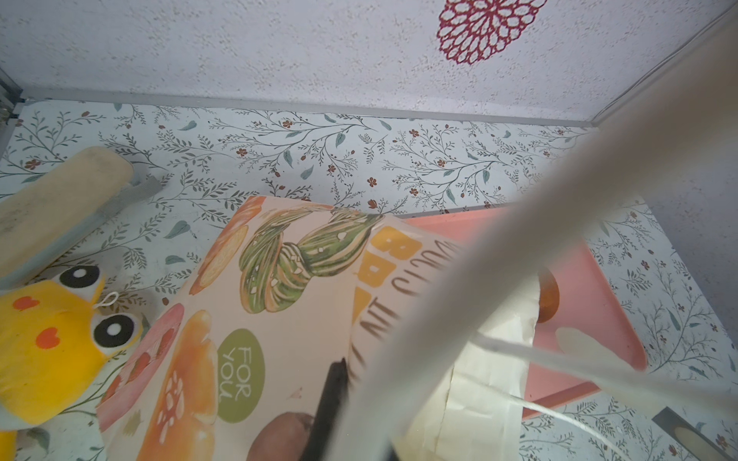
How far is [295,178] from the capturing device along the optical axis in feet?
1.341

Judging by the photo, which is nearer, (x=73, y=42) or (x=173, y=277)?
(x=173, y=277)

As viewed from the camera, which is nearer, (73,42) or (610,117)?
(73,42)

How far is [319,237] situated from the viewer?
0.463 feet

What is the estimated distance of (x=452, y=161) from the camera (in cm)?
48.7

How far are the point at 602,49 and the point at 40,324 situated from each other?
89.2 centimetres

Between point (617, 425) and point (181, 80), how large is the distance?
80.7 cm

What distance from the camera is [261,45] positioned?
0.404 metres

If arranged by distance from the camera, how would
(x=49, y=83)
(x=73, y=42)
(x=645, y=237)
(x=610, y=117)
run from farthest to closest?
(x=610, y=117)
(x=645, y=237)
(x=49, y=83)
(x=73, y=42)

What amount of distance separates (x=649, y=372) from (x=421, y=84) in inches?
22.60

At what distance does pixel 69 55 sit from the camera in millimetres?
373

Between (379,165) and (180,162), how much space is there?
30.9 cm

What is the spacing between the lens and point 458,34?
1.428ft

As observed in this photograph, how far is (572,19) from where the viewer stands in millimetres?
439

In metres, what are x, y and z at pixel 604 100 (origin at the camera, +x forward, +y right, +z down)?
(0.613, 0.611, -0.283)

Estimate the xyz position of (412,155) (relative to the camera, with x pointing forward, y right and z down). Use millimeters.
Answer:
(474, 119, -126)

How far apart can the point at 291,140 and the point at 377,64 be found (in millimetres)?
200

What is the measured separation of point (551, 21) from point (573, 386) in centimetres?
54.0

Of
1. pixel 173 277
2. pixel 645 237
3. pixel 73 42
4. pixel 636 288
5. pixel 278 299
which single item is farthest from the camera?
pixel 645 237

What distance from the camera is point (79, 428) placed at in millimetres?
252

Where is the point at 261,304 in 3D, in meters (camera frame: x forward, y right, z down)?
(0.124, -0.041, 0.034)

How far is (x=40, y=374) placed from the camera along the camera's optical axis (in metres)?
0.209

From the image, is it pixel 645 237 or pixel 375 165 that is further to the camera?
pixel 645 237
